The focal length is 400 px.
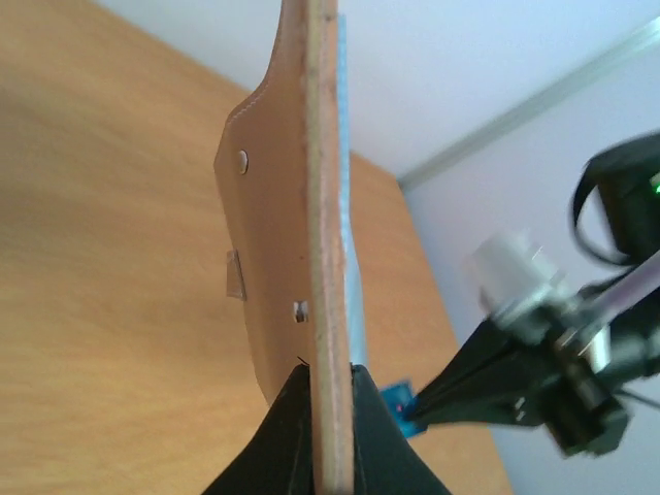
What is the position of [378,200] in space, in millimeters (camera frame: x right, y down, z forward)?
(104, -87, 804)

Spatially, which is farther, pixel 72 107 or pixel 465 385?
pixel 72 107

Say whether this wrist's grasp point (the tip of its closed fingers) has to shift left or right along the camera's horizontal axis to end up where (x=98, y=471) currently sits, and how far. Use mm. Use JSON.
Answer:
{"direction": "left", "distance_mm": 146}

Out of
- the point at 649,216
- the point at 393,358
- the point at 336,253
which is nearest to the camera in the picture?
the point at 336,253

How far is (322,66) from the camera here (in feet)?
0.23

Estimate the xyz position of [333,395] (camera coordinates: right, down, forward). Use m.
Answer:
(0.001, 0.026, 0.069)

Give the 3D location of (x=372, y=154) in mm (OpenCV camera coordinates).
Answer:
(97, -190, 849)

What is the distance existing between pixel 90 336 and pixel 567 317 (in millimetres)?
299

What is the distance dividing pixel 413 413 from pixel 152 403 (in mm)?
192

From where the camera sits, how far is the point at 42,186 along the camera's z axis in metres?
0.31

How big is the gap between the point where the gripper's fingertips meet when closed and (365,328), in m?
0.48

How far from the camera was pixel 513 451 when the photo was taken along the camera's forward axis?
73.4 centimetres

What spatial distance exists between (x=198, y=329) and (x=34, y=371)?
0.416 ft

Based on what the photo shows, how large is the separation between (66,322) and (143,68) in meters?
0.31

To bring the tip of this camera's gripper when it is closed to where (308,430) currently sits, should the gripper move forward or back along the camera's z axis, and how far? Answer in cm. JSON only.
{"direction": "back", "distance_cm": 2.7}

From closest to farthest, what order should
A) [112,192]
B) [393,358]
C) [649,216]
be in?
[649,216] < [112,192] < [393,358]

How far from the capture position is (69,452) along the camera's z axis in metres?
0.25

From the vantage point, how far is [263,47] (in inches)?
21.88

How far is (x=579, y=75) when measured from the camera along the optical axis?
757mm

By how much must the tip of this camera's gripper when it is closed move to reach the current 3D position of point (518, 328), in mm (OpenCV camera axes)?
(88, 5, 91)

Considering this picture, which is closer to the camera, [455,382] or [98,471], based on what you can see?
[455,382]

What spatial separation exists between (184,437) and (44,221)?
19.4cm

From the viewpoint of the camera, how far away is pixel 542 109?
79.6cm

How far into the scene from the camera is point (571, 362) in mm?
205

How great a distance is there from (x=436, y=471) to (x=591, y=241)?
482 mm

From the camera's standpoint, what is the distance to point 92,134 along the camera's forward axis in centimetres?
36.4

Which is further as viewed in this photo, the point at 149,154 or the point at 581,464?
the point at 581,464
